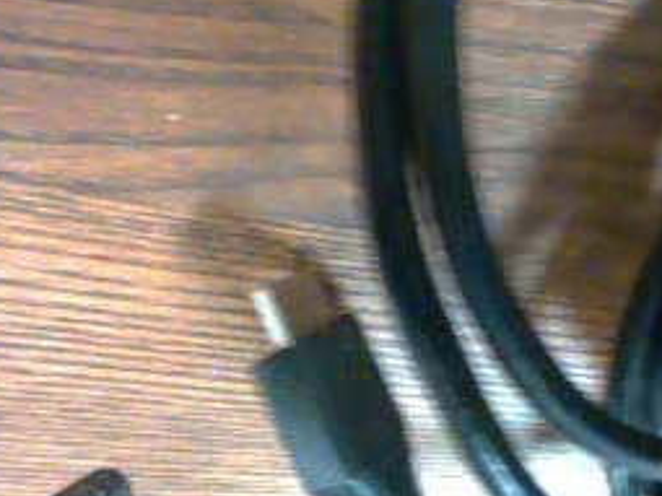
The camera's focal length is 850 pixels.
<question>Can you tell me which is farther away, the spot at pixel (73, 445) or the spot at pixel (50, 14)?</question>
<answer>The spot at pixel (73, 445).</answer>
<question>The USB plug at (312, 359): more than 6 centimetres from the lens or not?</question>
<answer>Yes.</answer>
<question>The spot at pixel (637, 206) is how far from the camera?</question>
<answer>About 14.3 centimetres.</answer>
<question>How far from the camera would you say the spot at pixel (382, 305) is?</question>
<answer>About 14.4 centimetres.</answer>
